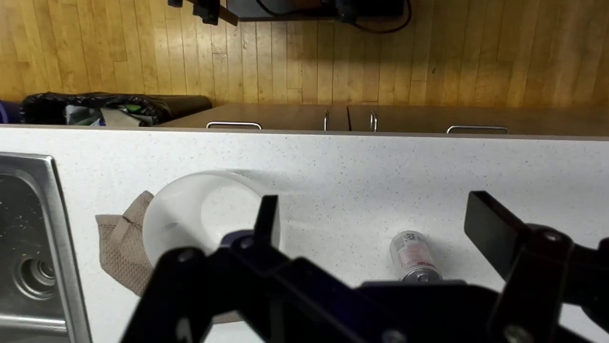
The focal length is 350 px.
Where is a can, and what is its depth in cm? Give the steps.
Position in the image: (409, 248)
Edges: (395, 267), (430, 252)
Size in the image = sqrt((430 - 395)**2 + (267 - 252)**2) = 38 px
Actual size ~ 5.3 cm
Distance from the camera = focal length * actual size / size in the image = 350 * 5.3 / 38 = 48.8 cm
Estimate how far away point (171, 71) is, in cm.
137.7
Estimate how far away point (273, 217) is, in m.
0.136
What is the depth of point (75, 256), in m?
0.597
